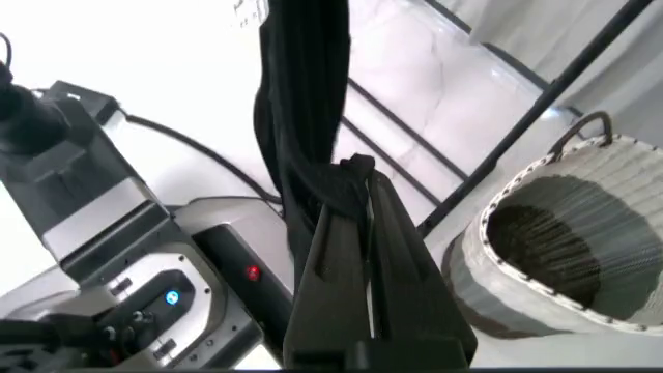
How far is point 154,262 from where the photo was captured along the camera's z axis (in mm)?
432

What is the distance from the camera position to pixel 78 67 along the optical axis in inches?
46.31

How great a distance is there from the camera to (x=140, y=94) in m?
1.144

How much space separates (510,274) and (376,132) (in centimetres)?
70.4

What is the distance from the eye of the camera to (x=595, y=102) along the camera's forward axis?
1.124 meters

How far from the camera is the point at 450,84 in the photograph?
4.119ft

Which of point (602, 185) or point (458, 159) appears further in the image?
point (458, 159)

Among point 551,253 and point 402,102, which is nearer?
point 551,253

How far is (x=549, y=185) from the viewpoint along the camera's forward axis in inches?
30.76

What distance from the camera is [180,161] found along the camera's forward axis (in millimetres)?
1045

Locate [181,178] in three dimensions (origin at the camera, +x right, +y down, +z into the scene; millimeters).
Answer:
(-447, -24, 1019)

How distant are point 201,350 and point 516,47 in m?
1.438

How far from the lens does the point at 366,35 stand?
1346 mm

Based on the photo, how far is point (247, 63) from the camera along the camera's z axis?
124.2 centimetres

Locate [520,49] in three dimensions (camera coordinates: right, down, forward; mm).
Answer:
(733, -525, 1270)

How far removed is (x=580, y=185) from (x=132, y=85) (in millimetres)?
1374

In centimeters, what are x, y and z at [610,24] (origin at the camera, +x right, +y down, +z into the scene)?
(42.8, -24.6, 50.4)

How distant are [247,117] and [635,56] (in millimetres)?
1205

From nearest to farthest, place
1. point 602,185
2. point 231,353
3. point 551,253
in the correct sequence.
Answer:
point 231,353 → point 602,185 → point 551,253

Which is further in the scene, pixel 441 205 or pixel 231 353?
pixel 441 205

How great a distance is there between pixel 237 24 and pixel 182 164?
0.646m

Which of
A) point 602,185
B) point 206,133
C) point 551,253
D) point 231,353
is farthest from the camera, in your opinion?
point 206,133

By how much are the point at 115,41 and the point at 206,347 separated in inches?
50.45
